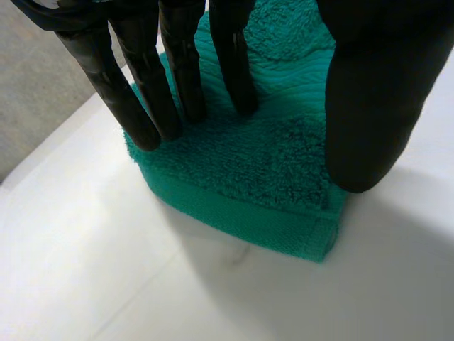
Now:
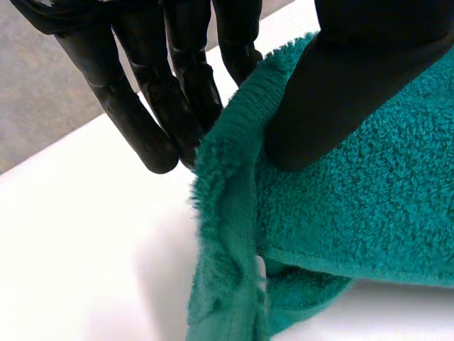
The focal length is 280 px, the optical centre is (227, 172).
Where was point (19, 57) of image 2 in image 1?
[11, 31]
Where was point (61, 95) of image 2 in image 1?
[62, 68]
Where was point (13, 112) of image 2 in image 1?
[20, 92]
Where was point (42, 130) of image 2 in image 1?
[53, 107]
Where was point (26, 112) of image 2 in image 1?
[32, 91]
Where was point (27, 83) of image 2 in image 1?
[26, 59]
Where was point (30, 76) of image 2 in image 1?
[26, 51]
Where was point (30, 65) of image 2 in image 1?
[23, 39]
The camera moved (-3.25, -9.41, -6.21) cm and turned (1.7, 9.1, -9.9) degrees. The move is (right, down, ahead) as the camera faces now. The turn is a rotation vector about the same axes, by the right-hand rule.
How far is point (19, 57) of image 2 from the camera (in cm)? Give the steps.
Match in image 1: (11, 31)
Lens distortion: small
Corrected for the turn = (11, 31) rotated by (-1.7, -9.1, 9.9) degrees = (-33, -21)
Parallax in y = -21 - 57 = -78 px
Pixels from centre = -21 - 172 = -193 px
Depth = (focal length · move down - pixels from centre · move ahead) / parallax = (280 · (-9.41) - (-193) · (-6.21)) / (-78) = (-2634.8 - 1198.53) / (-78) = -3833.33 / (-78) = 49.1 cm
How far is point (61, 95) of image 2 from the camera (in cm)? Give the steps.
Match in image 1: (62, 68)
Lens distortion: small
Corrected for the turn = (62, 68) rotated by (-1.7, -9.1, 9.9) degrees = (21, 33)
Parallax in y = 33 - 95 = -62 px
Pixels from centre = 33 - 172 = -139 px
Depth = (focal length · move down - pixels from centre · move ahead) / parallax = (280 · (-9.41) - (-139) · (-6.21)) / (-62) = (-2634.8 - 863.19) / (-62) = -3497.99 / (-62) = 56.4 cm
